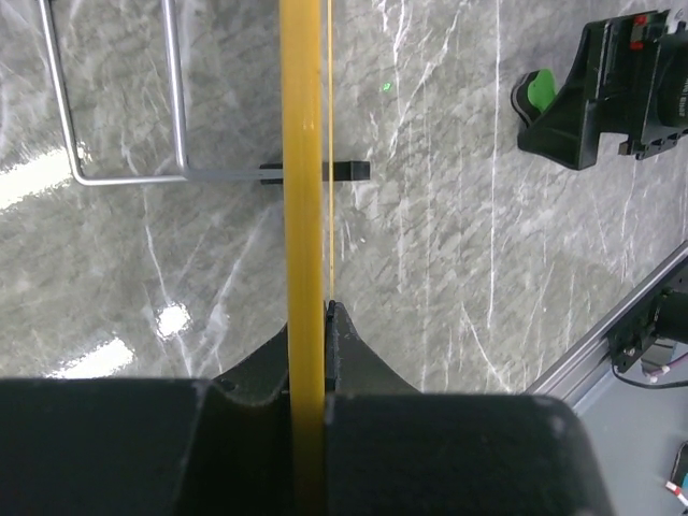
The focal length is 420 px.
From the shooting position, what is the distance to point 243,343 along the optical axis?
0.296 metres

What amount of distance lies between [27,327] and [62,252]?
46mm

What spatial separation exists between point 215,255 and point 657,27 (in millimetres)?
324

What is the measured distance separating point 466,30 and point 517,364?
32.8 cm

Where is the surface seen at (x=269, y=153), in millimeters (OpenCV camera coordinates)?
(-49, -72, 281)

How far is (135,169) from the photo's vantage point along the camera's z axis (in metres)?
0.246

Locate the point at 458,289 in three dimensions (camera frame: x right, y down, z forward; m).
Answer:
(0.106, 0.027, 0.385)

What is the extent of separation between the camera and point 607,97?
0.296m

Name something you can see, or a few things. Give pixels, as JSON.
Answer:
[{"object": "wire stand", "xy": [120, 182]}]

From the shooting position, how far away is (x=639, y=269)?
528mm

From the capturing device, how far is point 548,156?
1.157ft

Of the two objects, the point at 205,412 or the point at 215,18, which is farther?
the point at 215,18

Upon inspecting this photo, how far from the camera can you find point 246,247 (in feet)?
0.935

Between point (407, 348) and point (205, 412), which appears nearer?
point (205, 412)

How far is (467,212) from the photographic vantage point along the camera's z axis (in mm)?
372

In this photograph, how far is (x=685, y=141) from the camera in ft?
1.728

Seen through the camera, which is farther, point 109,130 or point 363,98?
point 363,98

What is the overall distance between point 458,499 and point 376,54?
323 mm
